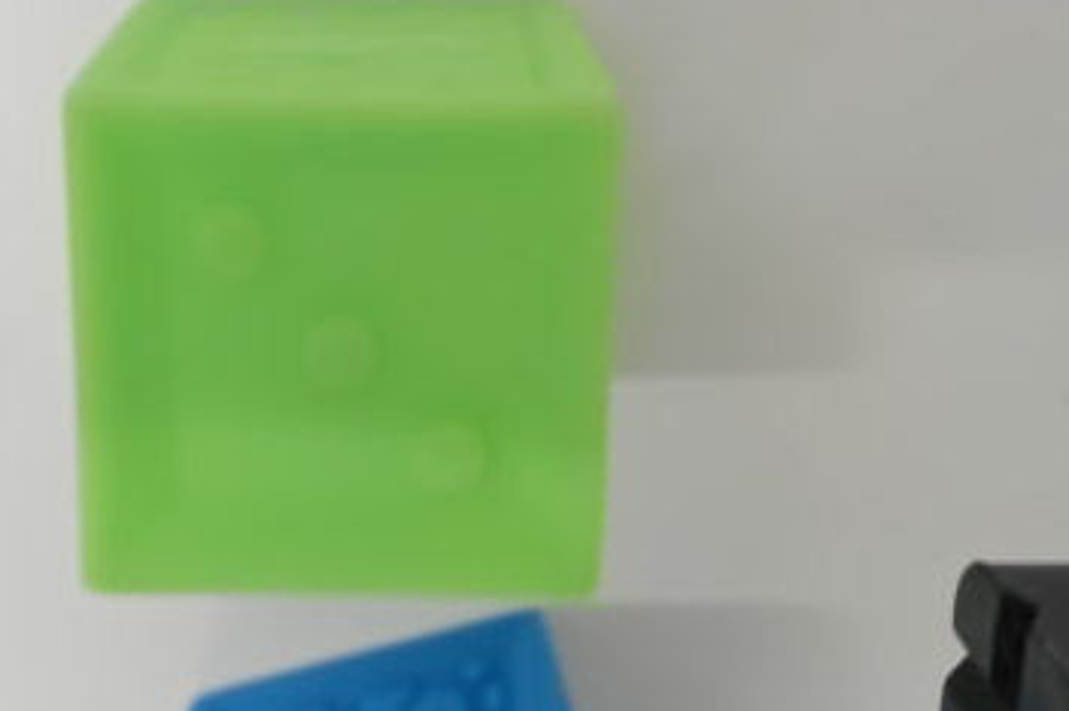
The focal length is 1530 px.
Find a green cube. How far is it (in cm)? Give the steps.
Pixel: (344, 202)
Edges: (74, 288), (608, 298)
Apparent size = √((608 − 74)² + (298 − 288)²) = 534 px
True size ≈ 5.2 cm
Depth = focal length × true size / apparent size = 1530 × 5.2 / 534 = 14.9 cm
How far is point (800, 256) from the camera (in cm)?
20.4
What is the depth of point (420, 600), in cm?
21.9
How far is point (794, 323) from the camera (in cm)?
20.7
